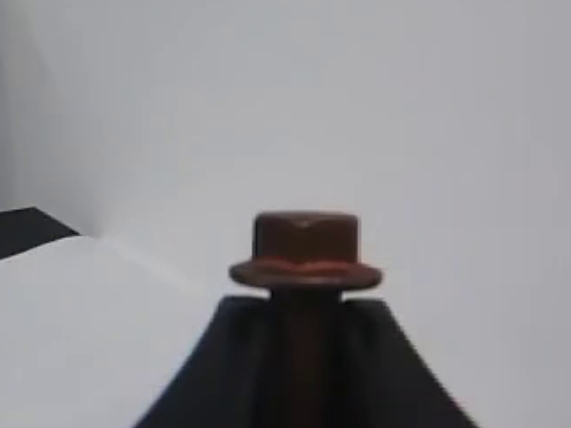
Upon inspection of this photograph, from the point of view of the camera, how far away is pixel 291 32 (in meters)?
0.667

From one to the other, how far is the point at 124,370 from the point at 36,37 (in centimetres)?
35.6

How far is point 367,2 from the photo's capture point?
63.0 cm

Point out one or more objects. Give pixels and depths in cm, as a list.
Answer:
- bolt (305, 249): 10.7 cm

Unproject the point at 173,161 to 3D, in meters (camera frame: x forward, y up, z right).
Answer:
(0.747, 0.046, -0.096)

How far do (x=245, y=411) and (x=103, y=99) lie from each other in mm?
714

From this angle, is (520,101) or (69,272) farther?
(69,272)

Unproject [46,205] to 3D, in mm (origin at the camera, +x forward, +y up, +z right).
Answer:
(826, 9, -225)

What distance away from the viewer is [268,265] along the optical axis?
10.8 cm

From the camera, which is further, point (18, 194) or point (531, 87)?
point (18, 194)

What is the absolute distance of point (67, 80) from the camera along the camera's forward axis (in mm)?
792

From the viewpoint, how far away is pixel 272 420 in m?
0.107

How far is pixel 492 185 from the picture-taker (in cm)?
60.7

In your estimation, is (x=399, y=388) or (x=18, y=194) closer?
(x=399, y=388)

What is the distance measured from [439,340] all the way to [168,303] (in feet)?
0.720

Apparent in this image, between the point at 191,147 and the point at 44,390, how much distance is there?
253mm

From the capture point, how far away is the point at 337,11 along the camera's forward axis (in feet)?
2.111

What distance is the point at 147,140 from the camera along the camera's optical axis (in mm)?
757
